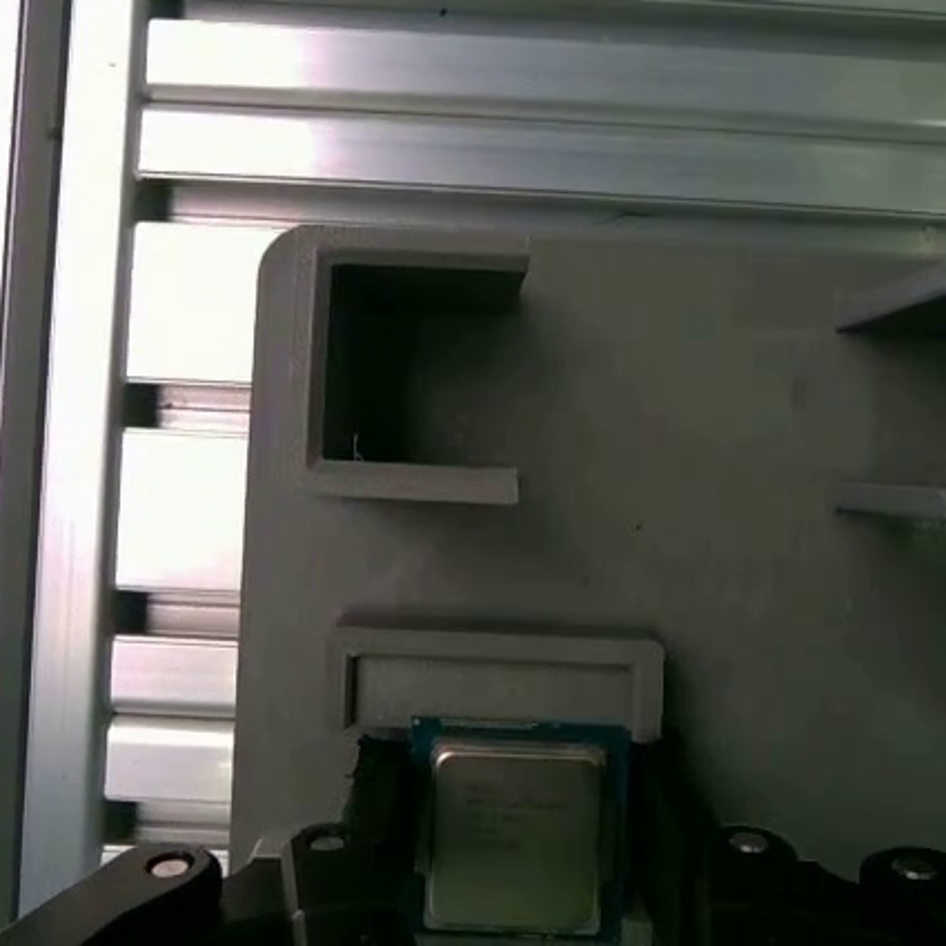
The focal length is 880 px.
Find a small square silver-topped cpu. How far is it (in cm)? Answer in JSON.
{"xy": [519, 806], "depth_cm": 14.0}
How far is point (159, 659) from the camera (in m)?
0.17
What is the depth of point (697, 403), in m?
0.16
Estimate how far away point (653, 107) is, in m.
0.17
